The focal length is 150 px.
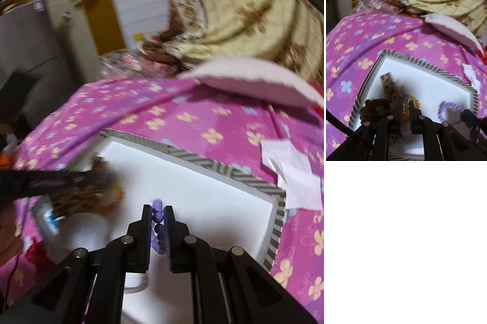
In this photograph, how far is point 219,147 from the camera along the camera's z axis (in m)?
0.260

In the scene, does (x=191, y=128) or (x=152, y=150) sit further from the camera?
(x=191, y=128)

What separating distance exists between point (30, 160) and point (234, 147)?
1.838 ft

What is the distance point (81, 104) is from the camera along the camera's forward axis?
530 millimetres

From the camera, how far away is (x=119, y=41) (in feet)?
2.921

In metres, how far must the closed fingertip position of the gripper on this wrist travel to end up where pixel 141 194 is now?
0.093

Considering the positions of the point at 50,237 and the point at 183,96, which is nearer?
the point at 50,237

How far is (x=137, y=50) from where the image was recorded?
0.682 m

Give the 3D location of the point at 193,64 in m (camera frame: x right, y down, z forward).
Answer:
(0.153, -0.469, 0.615)

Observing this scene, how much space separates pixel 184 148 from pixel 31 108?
49.23 inches

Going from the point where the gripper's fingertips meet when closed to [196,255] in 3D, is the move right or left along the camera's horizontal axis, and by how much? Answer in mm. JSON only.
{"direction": "right", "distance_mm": 22}

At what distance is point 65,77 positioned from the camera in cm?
100.7

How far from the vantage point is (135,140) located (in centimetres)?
26.4

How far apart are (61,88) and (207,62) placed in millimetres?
1266

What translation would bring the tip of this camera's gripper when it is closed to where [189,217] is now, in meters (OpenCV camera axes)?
(0.040, 0.026, 0.055)

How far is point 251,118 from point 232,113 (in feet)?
0.157

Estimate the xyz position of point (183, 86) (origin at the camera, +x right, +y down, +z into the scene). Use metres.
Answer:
(0.074, -0.255, 0.465)

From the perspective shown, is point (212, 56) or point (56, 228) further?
point (212, 56)

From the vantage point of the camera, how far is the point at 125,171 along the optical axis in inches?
9.88

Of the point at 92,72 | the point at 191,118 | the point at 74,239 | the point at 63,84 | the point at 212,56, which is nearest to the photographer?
the point at 74,239

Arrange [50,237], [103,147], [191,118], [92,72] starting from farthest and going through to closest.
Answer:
1. [92,72]
2. [191,118]
3. [103,147]
4. [50,237]

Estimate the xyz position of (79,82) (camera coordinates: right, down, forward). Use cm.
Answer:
(-89.8, -90.1, 135.9)

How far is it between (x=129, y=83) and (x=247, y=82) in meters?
0.500

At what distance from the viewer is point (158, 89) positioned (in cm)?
48.3

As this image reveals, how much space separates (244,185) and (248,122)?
7.43 inches

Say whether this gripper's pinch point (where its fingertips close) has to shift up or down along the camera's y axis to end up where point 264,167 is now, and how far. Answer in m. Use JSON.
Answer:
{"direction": "up", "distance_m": 0.037}

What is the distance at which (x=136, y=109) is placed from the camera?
37.1cm
